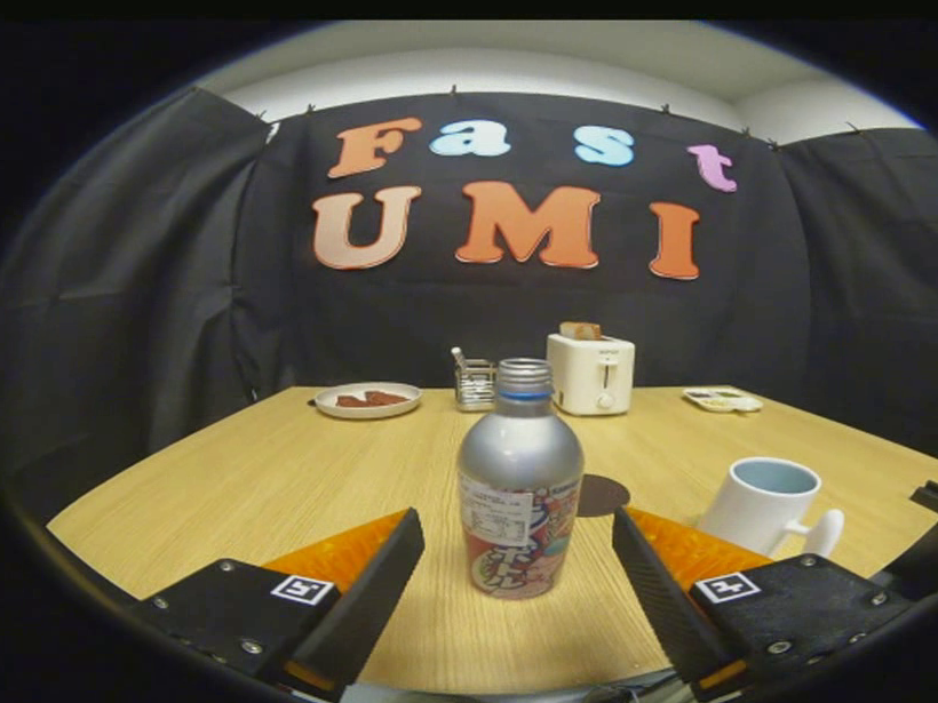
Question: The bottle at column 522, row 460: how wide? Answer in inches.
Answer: about 2.3 in

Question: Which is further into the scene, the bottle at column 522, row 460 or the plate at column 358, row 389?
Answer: the plate

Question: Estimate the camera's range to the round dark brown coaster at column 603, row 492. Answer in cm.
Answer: about 31.7 cm

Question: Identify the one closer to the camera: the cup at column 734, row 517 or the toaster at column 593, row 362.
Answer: the cup

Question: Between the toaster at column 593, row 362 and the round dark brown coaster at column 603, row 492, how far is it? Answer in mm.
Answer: about 282 mm

